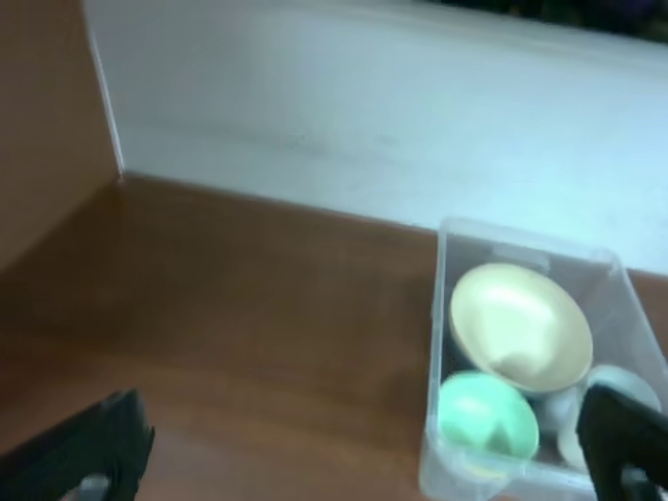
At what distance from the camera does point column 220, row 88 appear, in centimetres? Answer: Approx. 79.3 cm.
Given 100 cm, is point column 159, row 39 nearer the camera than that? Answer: Yes.
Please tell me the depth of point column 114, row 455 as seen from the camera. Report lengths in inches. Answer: Approx. 3.4 in.
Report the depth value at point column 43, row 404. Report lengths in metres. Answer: Approx. 0.545 m.
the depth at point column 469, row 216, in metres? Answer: Approx. 0.847 m.
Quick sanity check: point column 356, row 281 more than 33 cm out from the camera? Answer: Yes.
